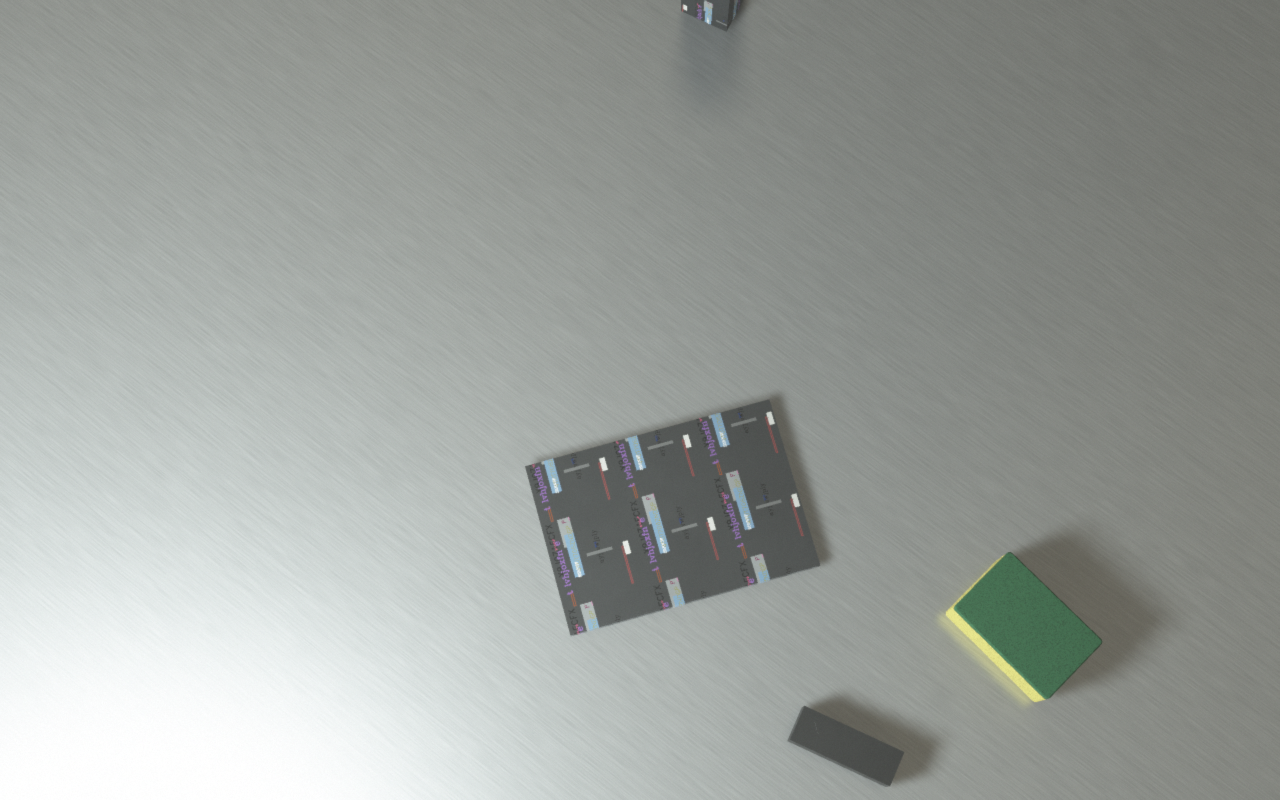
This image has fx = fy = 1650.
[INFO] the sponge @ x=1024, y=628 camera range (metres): 1.21
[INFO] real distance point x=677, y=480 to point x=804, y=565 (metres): 0.12
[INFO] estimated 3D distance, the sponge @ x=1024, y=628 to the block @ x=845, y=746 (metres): 0.16
